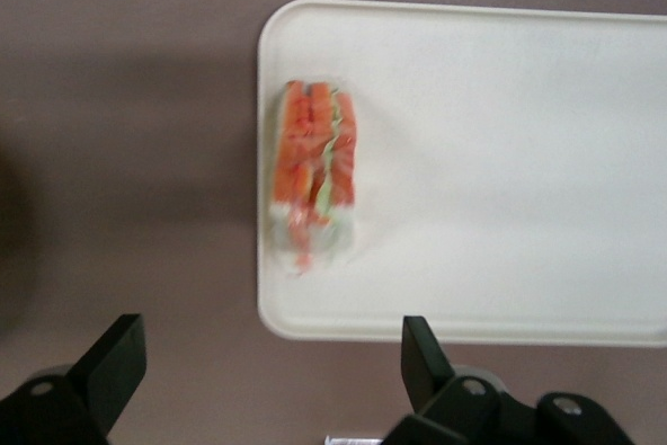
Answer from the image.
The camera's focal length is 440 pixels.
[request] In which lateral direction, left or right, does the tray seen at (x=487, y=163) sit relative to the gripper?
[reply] right
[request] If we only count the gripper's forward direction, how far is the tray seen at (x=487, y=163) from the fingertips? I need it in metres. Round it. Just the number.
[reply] 0.17
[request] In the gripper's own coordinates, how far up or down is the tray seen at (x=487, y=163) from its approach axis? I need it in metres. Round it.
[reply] up 0.04
